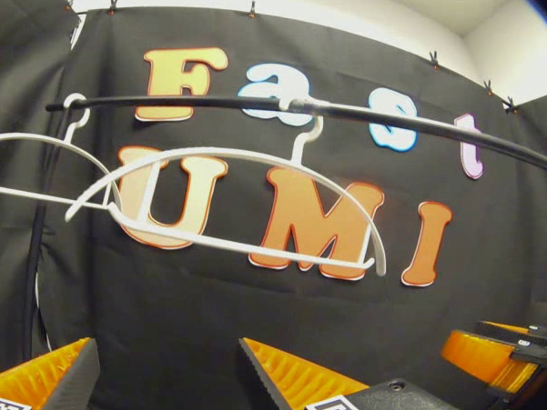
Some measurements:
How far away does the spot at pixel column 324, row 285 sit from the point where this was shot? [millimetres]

788mm.

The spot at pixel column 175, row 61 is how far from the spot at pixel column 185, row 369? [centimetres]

106.1cm.

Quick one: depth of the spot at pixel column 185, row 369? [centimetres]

73.0cm.

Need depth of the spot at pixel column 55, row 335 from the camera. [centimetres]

69.2cm.

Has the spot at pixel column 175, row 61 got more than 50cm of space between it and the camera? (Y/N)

Y.

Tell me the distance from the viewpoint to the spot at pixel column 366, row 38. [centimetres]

87.2cm.

